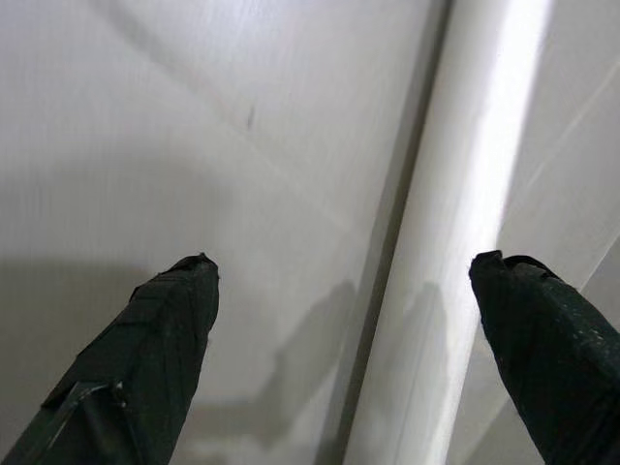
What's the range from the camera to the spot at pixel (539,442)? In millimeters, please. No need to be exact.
75 millimeters

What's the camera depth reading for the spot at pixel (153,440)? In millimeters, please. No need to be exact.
70 millimeters

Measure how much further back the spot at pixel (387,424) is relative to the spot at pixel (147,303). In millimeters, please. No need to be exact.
88 millimeters

